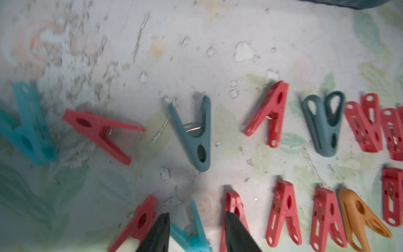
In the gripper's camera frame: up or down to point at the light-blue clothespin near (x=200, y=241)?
Down.

